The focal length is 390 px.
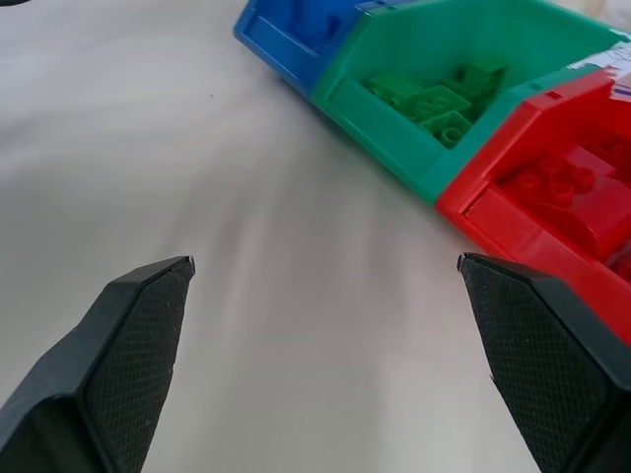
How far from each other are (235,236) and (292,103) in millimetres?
140

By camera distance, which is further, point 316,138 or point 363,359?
point 316,138

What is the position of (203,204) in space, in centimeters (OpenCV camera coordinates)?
(-6.3, -1.8, 23.1)

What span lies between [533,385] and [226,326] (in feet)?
0.448

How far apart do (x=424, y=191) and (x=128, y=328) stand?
0.177 metres

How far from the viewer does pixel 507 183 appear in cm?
19.2

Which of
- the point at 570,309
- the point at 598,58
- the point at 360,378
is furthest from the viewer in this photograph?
the point at 598,58

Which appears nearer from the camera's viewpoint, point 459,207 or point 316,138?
point 459,207

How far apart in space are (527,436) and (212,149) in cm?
24.0

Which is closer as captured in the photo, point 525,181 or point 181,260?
point 181,260

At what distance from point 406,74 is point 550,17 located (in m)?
0.109

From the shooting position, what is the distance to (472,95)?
0.958 ft

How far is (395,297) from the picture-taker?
194mm

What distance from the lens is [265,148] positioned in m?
0.267

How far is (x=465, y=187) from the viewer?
0.635 ft

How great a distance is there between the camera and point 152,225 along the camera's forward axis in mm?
219

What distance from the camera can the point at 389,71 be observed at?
0.272 meters

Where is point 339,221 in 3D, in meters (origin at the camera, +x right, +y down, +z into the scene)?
(0.017, -0.008, 0.227)

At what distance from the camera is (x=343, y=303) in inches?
7.54

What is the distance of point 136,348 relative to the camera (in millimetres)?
69

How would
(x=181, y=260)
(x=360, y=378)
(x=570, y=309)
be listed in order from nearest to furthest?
1. (x=570, y=309)
2. (x=181, y=260)
3. (x=360, y=378)

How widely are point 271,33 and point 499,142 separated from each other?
0.197m

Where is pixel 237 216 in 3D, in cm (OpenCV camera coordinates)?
(-4.2, -1.1, 22.6)
